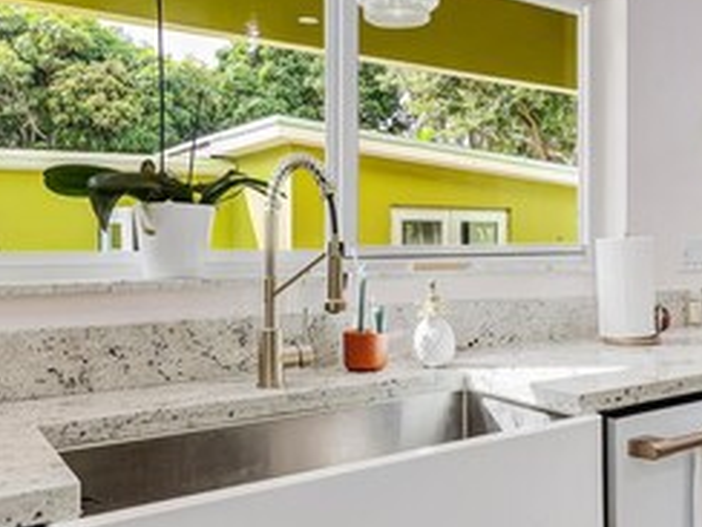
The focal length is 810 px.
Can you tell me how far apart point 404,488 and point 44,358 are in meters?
0.78

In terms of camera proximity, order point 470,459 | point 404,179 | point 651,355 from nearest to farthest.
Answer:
point 470,459
point 651,355
point 404,179

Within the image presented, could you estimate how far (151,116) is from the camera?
195 cm

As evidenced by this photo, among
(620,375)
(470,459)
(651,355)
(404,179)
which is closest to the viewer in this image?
(470,459)

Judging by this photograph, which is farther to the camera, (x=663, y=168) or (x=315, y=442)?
(x=663, y=168)

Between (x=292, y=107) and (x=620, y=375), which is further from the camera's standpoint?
(x=292, y=107)

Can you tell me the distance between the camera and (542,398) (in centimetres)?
154

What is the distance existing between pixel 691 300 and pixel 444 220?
0.90 m

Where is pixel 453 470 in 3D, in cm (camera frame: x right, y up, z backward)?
(17, -33, -131)

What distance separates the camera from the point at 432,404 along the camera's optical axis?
1.78 meters

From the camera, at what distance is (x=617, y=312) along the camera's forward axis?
2.12 meters

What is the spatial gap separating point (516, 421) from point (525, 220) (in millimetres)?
944

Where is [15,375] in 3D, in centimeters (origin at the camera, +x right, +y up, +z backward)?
(-58, -20, -167)

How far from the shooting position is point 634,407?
1.54 meters

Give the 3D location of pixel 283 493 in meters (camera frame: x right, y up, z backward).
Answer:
(-0.08, -0.32, -1.18)

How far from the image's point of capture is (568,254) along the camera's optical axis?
8.00 ft

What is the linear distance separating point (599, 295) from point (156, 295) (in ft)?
3.71

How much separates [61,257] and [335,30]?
32.5 inches

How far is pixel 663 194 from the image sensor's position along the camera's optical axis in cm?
248

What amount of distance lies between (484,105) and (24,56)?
3.86 feet

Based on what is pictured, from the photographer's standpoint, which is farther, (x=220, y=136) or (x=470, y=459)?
(x=220, y=136)

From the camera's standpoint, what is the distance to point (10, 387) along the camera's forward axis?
1.67 m

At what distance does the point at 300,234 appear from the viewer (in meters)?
2.11
